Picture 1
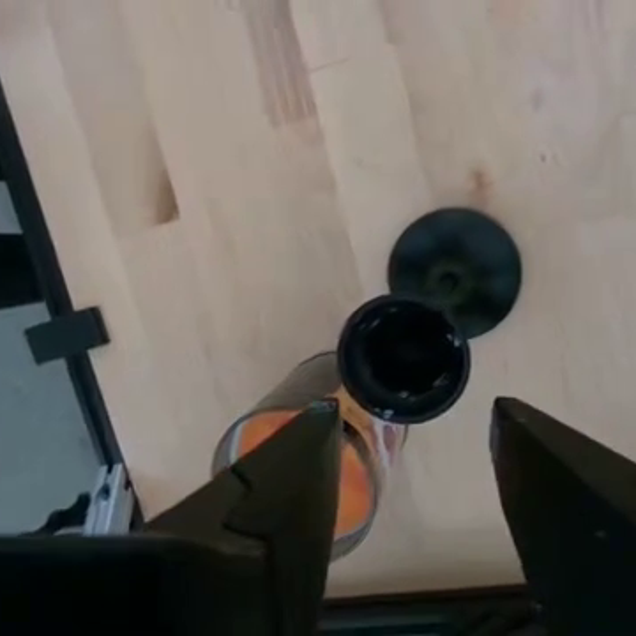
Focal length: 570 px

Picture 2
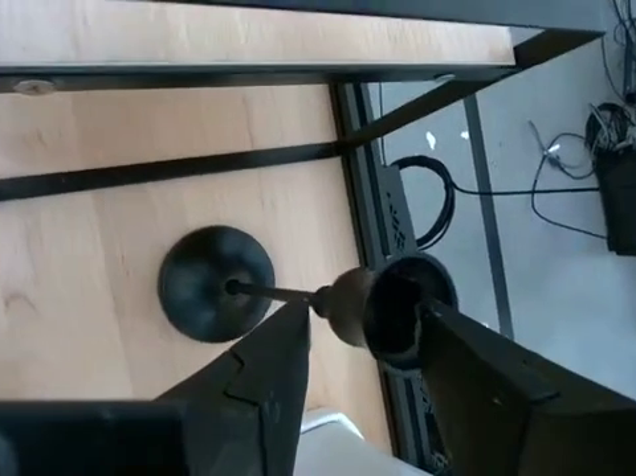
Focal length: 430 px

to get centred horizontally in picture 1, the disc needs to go left.
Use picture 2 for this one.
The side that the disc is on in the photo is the left.
